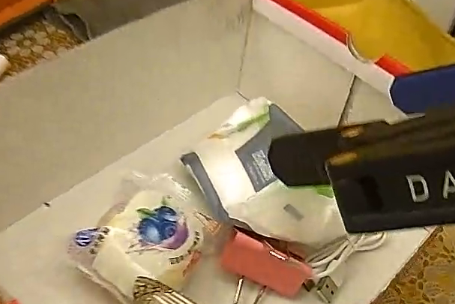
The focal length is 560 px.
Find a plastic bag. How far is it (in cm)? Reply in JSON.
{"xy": [156, 236], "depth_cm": 31.1}
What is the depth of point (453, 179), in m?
0.12
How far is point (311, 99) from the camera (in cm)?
41.4
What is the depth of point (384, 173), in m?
0.13
